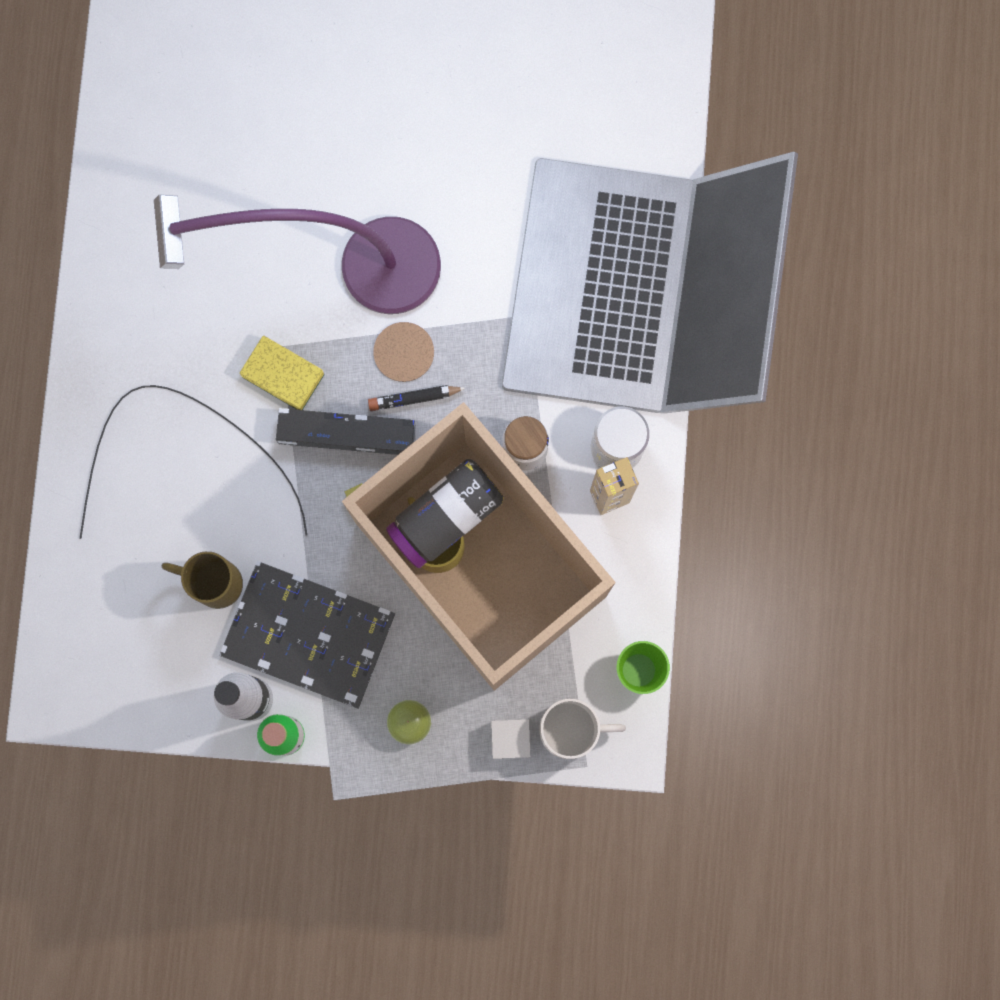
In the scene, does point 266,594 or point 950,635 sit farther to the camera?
point 950,635

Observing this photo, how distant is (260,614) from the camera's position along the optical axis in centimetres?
252.3

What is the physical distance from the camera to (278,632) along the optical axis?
2520 millimetres

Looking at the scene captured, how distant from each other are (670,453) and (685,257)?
27.7 cm

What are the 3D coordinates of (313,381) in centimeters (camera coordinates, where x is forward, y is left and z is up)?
(255.3, 25.8, 16.4)

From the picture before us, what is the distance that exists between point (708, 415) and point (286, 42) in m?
1.024

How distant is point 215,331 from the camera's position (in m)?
2.590

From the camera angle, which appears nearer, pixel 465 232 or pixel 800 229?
pixel 465 232

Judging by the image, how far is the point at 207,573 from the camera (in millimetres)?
2539

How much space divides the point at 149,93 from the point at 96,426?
0.487 metres

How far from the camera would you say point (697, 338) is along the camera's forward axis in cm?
252.4

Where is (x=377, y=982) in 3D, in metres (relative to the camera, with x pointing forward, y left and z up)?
(3.098, 0.206, -0.809)

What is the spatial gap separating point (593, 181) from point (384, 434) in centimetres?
46.8

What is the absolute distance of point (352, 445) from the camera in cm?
252.9

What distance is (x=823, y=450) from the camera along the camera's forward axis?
10.572ft

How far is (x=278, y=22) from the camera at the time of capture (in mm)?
2653

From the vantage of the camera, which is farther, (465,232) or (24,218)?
(24,218)
